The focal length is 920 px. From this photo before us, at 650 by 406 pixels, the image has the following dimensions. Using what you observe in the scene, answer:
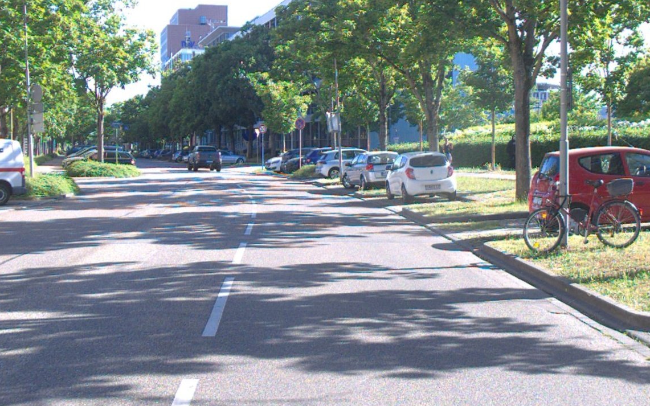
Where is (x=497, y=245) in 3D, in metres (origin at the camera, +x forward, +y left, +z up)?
(14.30, -2.66, -0.63)

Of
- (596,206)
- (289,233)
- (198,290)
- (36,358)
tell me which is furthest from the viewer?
(289,233)

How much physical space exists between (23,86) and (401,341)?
1156 inches

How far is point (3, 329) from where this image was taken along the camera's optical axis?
8233mm

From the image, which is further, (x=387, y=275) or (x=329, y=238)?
(x=329, y=238)

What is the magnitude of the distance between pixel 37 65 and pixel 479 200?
17525mm

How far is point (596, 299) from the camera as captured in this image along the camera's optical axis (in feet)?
31.5

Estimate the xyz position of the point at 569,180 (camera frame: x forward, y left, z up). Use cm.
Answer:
(1352, -360, 31)

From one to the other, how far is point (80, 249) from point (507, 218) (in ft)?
30.8

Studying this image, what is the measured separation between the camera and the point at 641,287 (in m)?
9.95

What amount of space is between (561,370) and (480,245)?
8.73 m

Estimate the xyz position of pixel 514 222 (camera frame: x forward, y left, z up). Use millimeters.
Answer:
(19257, -3954, -382)

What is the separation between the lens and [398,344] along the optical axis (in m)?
7.57

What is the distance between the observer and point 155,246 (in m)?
15.4

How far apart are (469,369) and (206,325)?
2655 millimetres

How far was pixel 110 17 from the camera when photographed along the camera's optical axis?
177ft

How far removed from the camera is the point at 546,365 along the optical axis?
6.81 m

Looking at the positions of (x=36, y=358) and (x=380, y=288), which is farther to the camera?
(x=380, y=288)

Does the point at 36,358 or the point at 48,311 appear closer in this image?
the point at 36,358

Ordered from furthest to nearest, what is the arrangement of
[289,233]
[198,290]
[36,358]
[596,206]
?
[289,233] > [596,206] > [198,290] > [36,358]

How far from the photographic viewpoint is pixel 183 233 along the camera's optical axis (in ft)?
58.4

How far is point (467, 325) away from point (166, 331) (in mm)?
2698

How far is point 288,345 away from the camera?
743 centimetres
